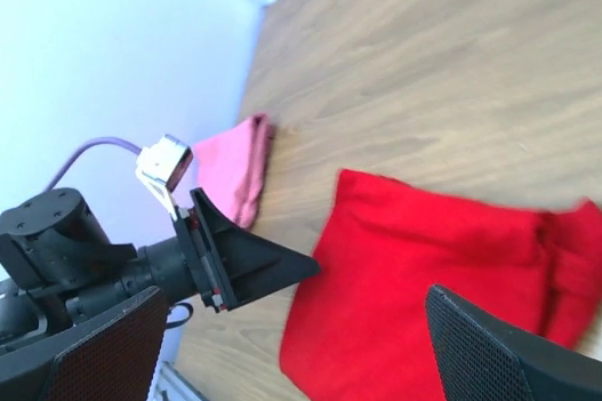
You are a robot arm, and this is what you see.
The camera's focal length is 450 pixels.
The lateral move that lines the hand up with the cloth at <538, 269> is 13 cm to the right.
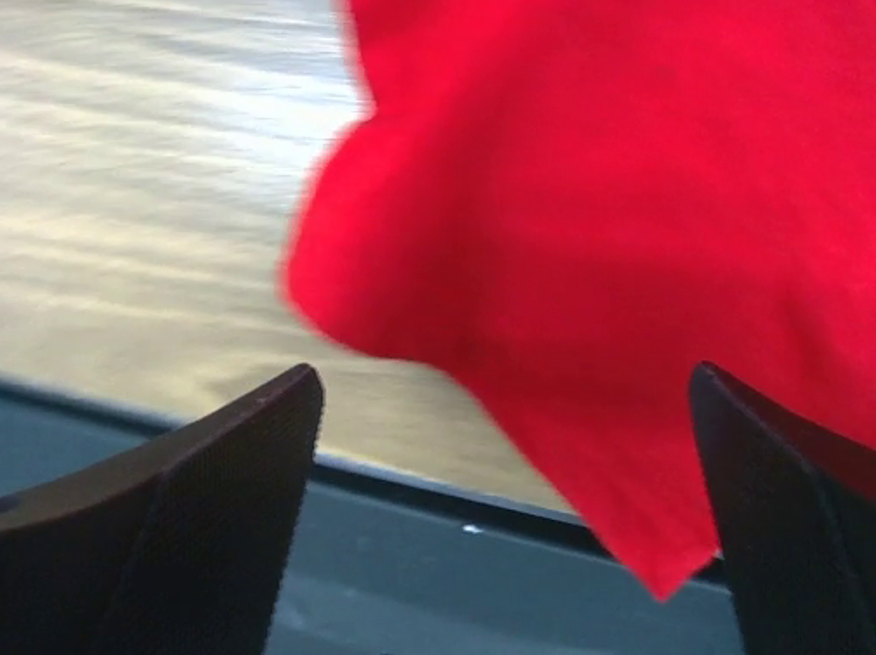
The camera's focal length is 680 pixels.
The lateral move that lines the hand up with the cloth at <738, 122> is 5 cm to the right.
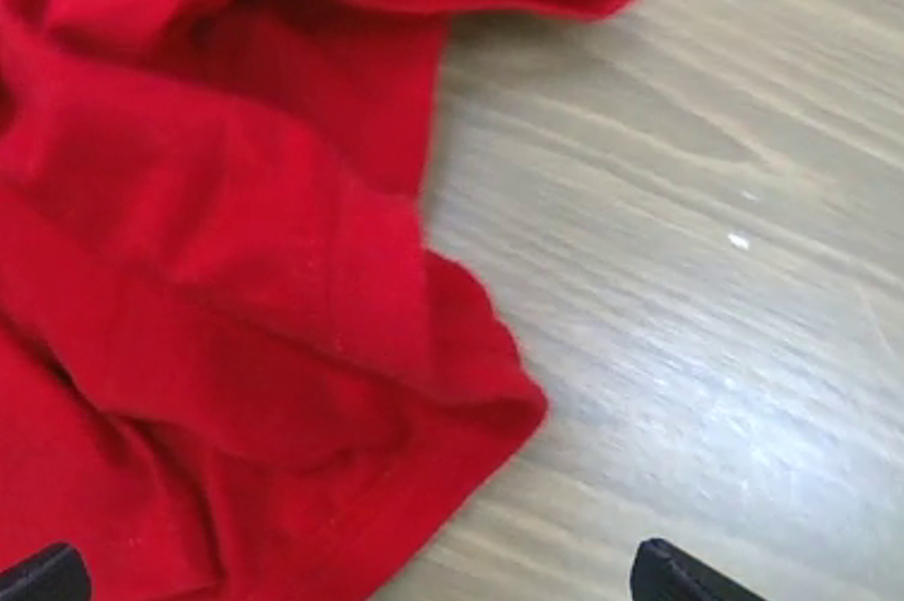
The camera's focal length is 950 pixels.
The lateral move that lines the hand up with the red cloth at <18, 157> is 6 cm to the left.
